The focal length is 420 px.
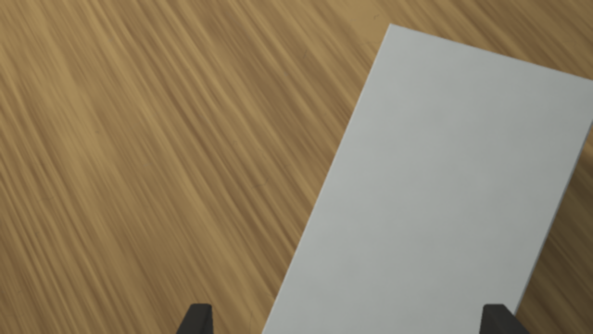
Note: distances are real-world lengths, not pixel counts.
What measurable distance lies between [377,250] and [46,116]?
0.862 feet

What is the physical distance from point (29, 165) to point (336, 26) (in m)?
0.23

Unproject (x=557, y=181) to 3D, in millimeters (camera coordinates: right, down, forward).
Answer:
(85, 5, 135)

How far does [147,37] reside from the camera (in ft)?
0.92

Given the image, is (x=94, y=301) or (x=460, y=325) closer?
(x=460, y=325)

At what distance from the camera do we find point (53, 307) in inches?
10.82

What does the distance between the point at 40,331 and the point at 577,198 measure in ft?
1.08

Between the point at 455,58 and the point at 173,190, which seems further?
the point at 173,190

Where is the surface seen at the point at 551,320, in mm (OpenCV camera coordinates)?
(124, 74, 201)

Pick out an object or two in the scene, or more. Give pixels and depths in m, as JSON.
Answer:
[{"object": "box", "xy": [435, 192], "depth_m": 0.144}]

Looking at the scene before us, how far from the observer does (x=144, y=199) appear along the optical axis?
0.876 feet

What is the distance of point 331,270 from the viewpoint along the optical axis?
0.491ft

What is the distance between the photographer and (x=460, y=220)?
141 mm

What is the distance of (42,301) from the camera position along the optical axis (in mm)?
278

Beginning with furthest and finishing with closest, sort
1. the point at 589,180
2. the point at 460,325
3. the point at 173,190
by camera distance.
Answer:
the point at 173,190 > the point at 589,180 > the point at 460,325

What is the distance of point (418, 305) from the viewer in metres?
0.14

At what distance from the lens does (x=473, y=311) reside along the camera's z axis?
0.14 metres

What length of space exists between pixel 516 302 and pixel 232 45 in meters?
0.21
